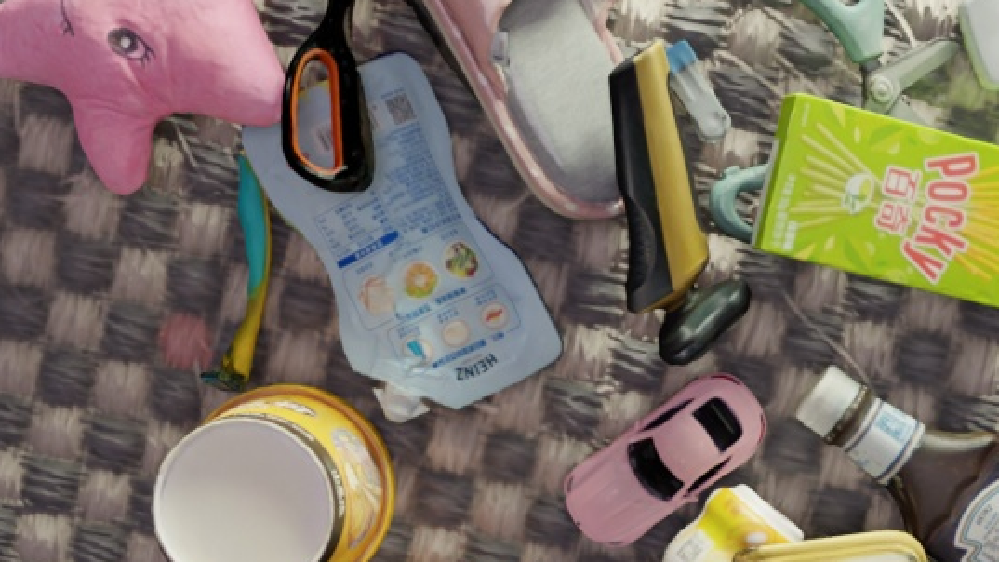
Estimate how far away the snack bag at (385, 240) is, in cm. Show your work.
Edges: (361, 64), (524, 379)
Physical span across the line of sight ≈ 19.3 cm
Apparent span = √((524 - 361)² + (379 - 64)²) = 355 px
Focal length ≈ 1710 px
Depth = focal length · physical span / apparent span = 1710 · 19.3 / 355 = 93.0 cm
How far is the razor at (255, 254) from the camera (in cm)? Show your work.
Edges: (248, 159), (214, 386)
Physical span across the line of sight ≈ 12.6 cm
Apparent span = √((248 - 214)² + (386 - 159)²) = 230 px
Depth = focal length · physical span / apparent span = 1710 · 12.6 / 230 = 93.7 cm
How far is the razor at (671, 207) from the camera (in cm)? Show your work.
Edges: (653, 42), (698, 358)
Physical span across the line of sight ≈ 16.8 cm
Apparent span = √((698 - 653)² + (358 - 42)²) = 319 px
Depth = focal length · physical span / apparent span = 1710 · 16.8 / 319 = 90.1 cm
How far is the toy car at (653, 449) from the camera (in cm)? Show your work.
Edges: (577, 527), (756, 397)
Physical span across the line of sight ≈ 12.2 cm
Apparent span = √((756 - 577)² + (527 - 397)²) = 221 px
Depth = focal length · physical span / apparent span = 1710 · 12.2 / 221 = 94.4 cm
